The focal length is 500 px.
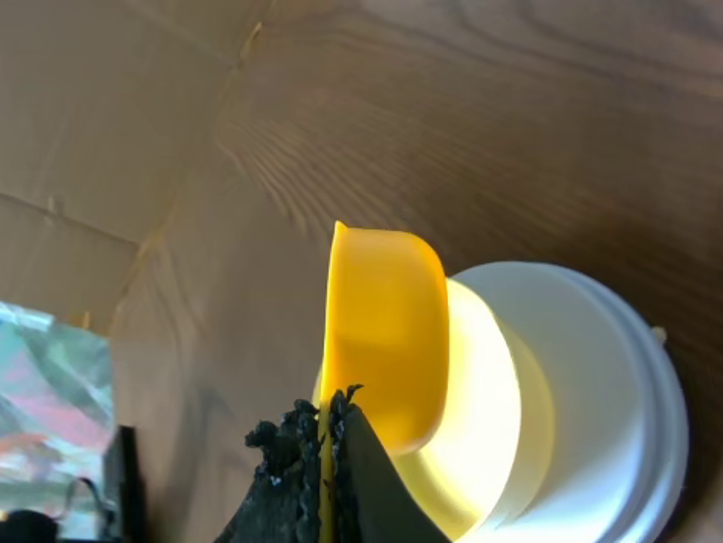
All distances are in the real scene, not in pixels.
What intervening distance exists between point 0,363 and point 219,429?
70.4 centimetres

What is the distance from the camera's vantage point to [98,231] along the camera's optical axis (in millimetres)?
873

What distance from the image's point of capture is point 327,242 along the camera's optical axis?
18.01 inches

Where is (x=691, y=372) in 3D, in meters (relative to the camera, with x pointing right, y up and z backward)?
(0.136, -0.042, -0.219)

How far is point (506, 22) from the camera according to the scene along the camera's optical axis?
0.379 m

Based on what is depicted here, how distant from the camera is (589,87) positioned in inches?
12.02

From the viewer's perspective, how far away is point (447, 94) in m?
0.402

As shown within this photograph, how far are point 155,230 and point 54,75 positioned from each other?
308 millimetres

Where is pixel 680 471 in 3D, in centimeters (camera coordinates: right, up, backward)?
(11.7, -7.4, -19.6)

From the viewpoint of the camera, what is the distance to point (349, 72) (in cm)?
54.2

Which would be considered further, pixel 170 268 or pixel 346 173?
pixel 170 268

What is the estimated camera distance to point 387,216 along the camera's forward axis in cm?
40.5

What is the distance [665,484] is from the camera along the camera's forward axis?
7.60 inches

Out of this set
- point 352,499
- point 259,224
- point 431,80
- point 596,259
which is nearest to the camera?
point 352,499

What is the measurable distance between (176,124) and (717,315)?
0.839 meters

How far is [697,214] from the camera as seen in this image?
23.9 cm

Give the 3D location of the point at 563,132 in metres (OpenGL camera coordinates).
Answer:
(0.119, 0.083, -0.308)

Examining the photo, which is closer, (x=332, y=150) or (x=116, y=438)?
(x=332, y=150)

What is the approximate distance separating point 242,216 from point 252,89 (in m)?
0.257

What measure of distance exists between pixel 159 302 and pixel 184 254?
0.087 metres

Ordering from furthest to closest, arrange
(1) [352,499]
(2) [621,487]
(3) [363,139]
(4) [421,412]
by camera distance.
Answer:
(3) [363,139] > (2) [621,487] > (4) [421,412] > (1) [352,499]

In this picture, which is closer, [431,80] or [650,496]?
[650,496]

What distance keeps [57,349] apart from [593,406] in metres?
1.031
